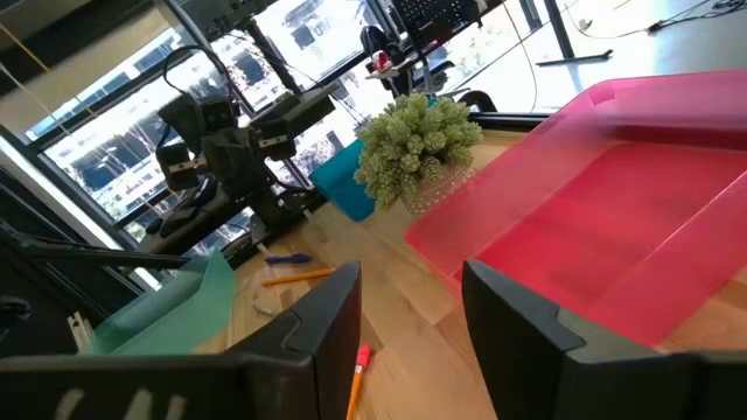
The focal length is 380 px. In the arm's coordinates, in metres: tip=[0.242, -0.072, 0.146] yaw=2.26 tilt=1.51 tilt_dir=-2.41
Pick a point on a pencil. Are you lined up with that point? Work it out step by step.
Pencil: at (307, 274)
Spot straight below the gripper: below the picture
Offset right in the picture ≈ -0.218 m
Offset up in the picture ≈ 0.349 m
Picture right, in the arm's axes = (cos(yaw), sin(yaw)) = (cos(2.26), sin(2.26)) = (-0.636, 0.772)
Picture up, in the arm's axes = (-sin(yaw), cos(yaw)) = (-0.772, -0.636)
Move = offset right · picture right + offset up · picture up = -0.218 · (-0.636, 0.772) + 0.349 · (-0.772, -0.636) = (-0.131, -0.390) m
New position = tip + move = (0.242, -0.072) + (-0.131, -0.390) = (0.111, -0.462) m
Distance to move = √((-0.131)² + (-0.390)²) = 0.411 m
Lined up (within 0.02 m)? 0.411 ≥ 0.02, so no
